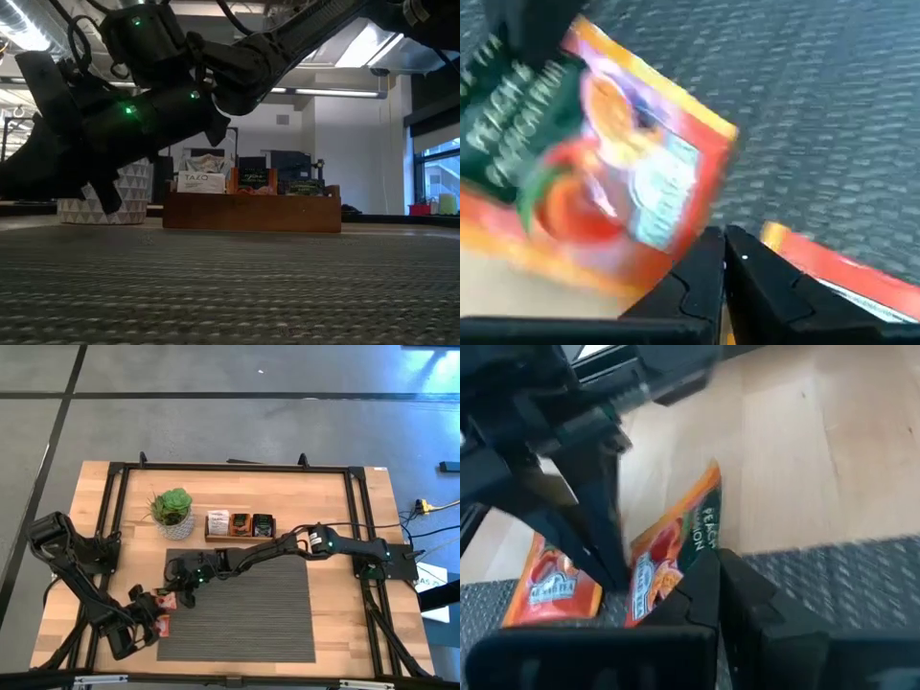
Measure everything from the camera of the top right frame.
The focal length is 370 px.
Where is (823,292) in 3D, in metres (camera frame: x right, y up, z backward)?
(0.024, -0.021, -0.066)

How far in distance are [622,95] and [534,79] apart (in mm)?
23

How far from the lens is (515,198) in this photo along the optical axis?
3.50 inches

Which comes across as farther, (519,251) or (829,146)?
(829,146)

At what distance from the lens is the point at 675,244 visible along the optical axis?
106 mm

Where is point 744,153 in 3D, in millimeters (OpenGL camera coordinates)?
(19, 7, -133)

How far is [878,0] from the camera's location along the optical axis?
0.173 m

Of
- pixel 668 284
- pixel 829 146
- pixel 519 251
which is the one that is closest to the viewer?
pixel 668 284

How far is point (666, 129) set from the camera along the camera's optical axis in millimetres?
109

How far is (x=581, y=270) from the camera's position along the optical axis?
0.095 m

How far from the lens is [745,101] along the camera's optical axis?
14.2cm

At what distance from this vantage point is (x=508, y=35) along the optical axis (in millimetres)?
87

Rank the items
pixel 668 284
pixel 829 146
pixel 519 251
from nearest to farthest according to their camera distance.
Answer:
pixel 668 284 → pixel 519 251 → pixel 829 146

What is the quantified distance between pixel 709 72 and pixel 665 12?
0.106 ft

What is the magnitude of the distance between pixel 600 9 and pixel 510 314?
0.115 metres

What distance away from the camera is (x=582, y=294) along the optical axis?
0.358 feet

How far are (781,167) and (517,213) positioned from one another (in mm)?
87

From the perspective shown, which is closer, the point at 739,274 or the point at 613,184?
the point at 739,274

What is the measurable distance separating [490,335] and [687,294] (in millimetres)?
36

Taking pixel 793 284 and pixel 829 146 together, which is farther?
pixel 829 146

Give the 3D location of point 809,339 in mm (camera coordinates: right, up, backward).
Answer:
(15, -21, -46)

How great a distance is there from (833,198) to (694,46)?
0.078 m

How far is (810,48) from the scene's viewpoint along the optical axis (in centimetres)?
15.7
